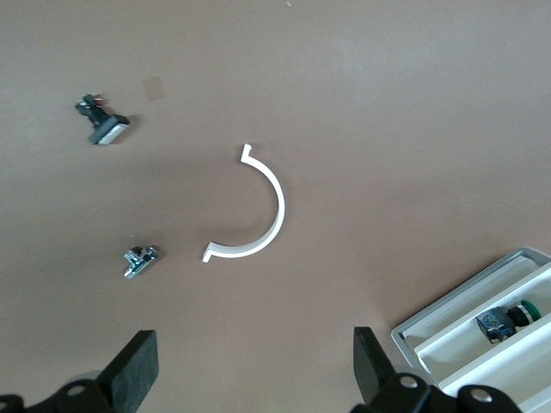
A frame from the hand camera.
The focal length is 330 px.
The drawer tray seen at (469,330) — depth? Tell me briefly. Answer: The drawer tray seen at (469,330) sits 51 cm from the camera.
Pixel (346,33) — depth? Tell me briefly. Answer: Pixel (346,33) sits 45 cm from the camera.
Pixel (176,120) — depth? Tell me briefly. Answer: Pixel (176,120) sits 47 cm from the camera.
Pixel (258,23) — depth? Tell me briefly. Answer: Pixel (258,23) sits 44 cm from the camera.
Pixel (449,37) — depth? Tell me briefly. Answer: Pixel (449,37) sits 46 cm from the camera.
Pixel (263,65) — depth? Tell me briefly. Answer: Pixel (263,65) sits 46 cm from the camera.
